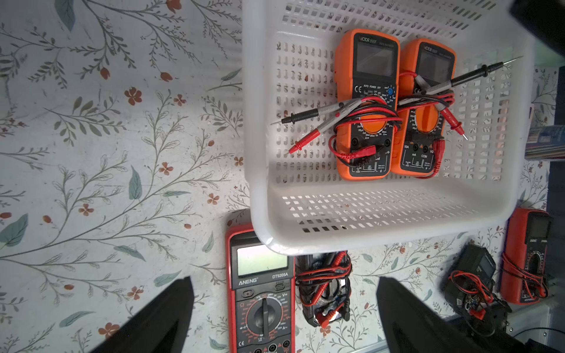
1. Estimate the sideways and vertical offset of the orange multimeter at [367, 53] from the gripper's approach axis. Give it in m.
Right by 0.105 m / up by 0.104 m
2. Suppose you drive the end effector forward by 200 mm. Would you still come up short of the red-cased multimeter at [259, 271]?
No
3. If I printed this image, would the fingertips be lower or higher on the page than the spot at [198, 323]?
Higher
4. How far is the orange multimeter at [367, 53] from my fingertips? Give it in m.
0.262 m
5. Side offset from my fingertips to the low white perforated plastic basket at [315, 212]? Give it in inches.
Right by 1.5 in
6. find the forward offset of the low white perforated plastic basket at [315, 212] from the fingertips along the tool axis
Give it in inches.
4.8 in
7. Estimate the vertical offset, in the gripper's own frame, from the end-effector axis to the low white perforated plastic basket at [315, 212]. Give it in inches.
Down by 1.9 in
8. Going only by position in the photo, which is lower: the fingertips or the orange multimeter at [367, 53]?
The fingertips
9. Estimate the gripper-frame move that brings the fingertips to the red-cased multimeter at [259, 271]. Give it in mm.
Left by 27 mm / down by 120 mm / forward by 106 mm
